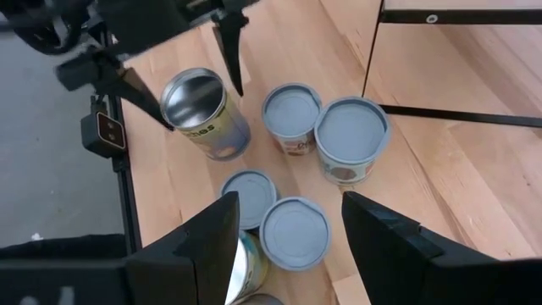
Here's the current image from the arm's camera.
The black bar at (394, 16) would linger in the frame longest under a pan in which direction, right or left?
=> Right.
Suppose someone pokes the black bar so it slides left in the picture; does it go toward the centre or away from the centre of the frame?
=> Toward the centre.
